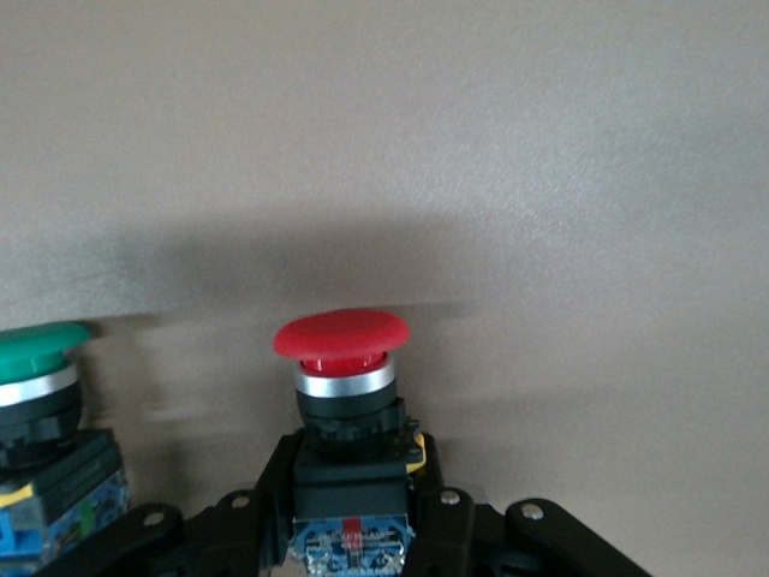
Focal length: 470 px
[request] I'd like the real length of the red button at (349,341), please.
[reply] close to 4 cm
